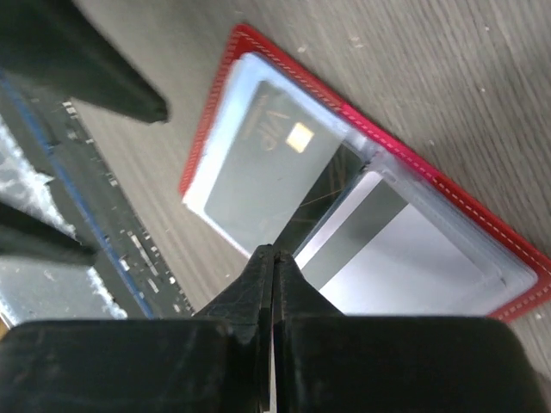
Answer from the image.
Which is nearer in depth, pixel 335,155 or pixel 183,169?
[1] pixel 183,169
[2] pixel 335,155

[2]

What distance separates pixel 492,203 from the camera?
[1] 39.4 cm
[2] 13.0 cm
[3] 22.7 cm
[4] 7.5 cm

[2]

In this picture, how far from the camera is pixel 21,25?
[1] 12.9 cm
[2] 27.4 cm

[1]

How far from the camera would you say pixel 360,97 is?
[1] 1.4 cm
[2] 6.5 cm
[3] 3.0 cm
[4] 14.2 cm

[4]

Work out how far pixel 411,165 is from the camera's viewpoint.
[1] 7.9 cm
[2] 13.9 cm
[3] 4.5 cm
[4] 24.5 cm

[2]

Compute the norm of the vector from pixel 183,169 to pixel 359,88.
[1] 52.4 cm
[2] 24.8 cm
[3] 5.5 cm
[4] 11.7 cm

[4]

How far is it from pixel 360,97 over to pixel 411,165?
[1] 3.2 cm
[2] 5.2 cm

[1]

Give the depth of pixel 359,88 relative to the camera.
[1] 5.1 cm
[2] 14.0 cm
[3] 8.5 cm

[2]

